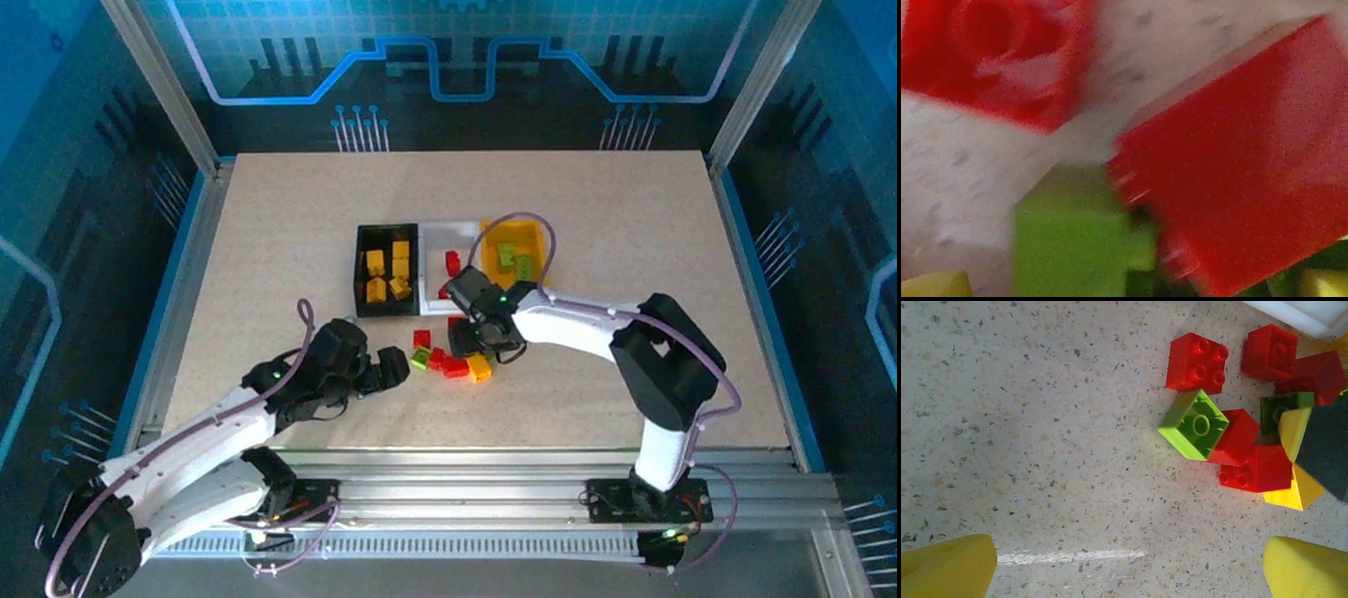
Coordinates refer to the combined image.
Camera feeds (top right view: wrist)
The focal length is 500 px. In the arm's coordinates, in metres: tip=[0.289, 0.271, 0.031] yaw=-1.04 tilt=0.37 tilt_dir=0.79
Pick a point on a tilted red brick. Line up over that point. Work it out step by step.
Tilted red brick: pixel (1264, 171)
Spot straight below the gripper: (1134, 296)
Offset right in the picture ≈ 0.022 m
Offset up in the picture ≈ 0.026 m
Picture right, in the arm's axes = (cos(yaw), sin(yaw)) = (cos(-1.04), sin(-1.04)) = (0.506, -0.862)
Picture up, in the arm's axes = (-sin(yaw), cos(yaw)) = (0.862, 0.506)
Move = offset right × picture right + offset up × picture up = 0.022 × (0.506, -0.862) + 0.026 × (0.862, 0.506) = (0.034, -0.006) m
Target = tip + move = (0.289, 0.271) + (0.034, -0.006) = (0.323, 0.265) m
Length of the move = √(0.034² + (-0.006)²) = 0.035 m
Already lined up (within 0.02 m)? 0.035 ≥ 0.02, so no
